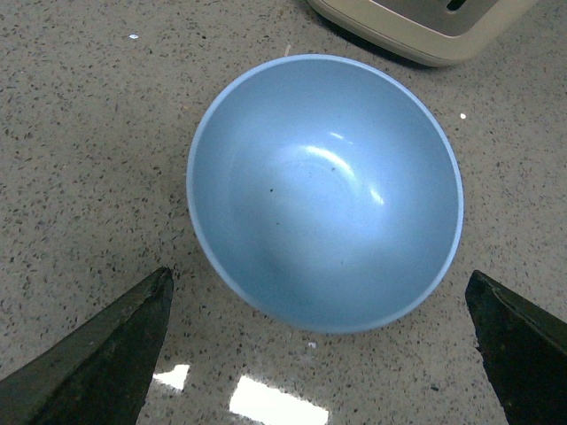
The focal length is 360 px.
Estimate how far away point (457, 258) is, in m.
0.233
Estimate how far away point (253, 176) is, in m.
0.204
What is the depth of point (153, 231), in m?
0.193
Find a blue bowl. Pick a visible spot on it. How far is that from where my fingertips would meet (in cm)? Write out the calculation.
Where the fingertips would meet: pixel (319, 282), depth ≈ 10.2 cm
Blue bowl: pixel (325, 189), depth ≈ 22.0 cm
Ahead = object depth - fingertip depth = 22.0 - 10.2 = 11.8 cm
Right of the fingertips ≈ 1.6 cm
Down from the fingertips ≈ -3.6 cm
Total distance = sqrt(ahead^2 + right^2 + down^2) = sqrt(11.8^2 + 1.6^2 + (-3.6)^2) = 12.4 cm
